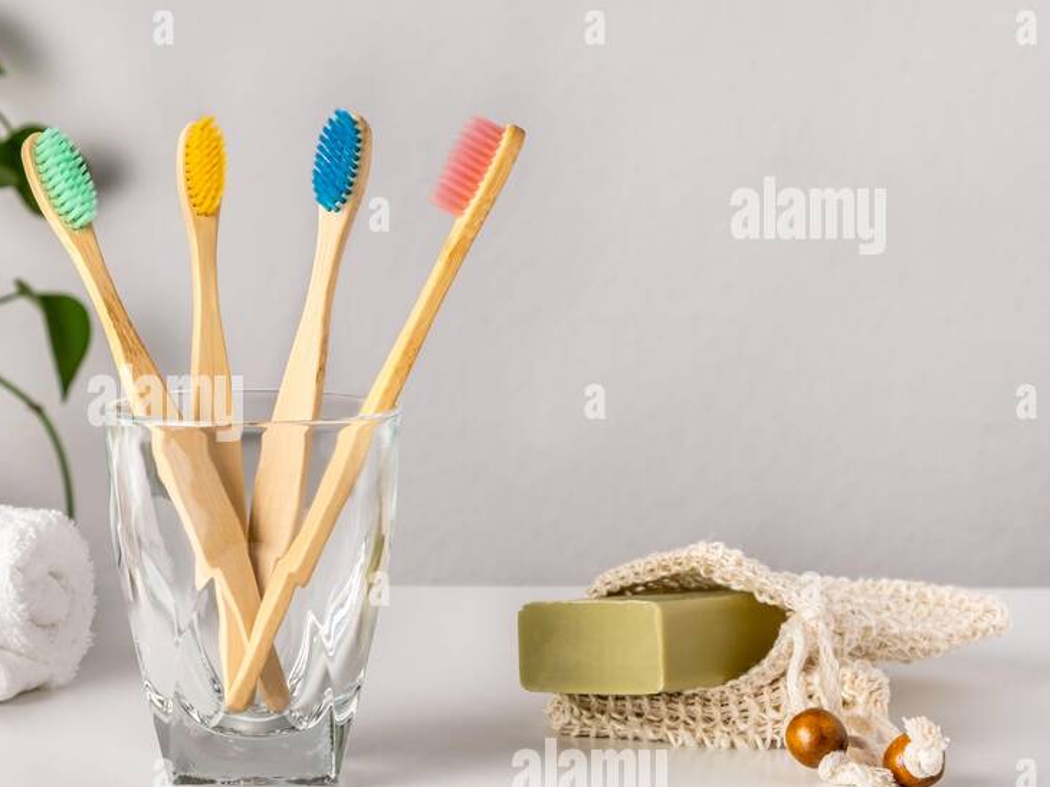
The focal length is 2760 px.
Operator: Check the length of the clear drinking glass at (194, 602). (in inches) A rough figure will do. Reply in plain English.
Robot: The estimated length of the clear drinking glass at (194, 602) is 4 inches.
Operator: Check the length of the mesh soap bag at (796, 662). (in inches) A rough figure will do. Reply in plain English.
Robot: The estimated length of the mesh soap bag at (796, 662) is 5 inches.
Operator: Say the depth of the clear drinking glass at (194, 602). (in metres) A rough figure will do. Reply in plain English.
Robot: The distance between the lens and the clear drinking glass at (194, 602) is 0.75 metres.
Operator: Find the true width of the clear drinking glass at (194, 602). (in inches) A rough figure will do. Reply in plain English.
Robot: To fit around the clear drinking glass at (194, 602), the fingers should spread 3 inches.
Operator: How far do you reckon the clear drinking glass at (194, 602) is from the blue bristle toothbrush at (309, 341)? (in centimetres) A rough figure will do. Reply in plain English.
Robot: The distance of the clear drinking glass at (194, 602) from the blue bristle toothbrush at (309, 341) is about 8 centimetres.
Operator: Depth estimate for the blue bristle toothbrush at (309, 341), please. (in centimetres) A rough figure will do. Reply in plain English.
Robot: The estimated depth of the blue bristle toothbrush at (309, 341) from the camera is 75 centimetres.
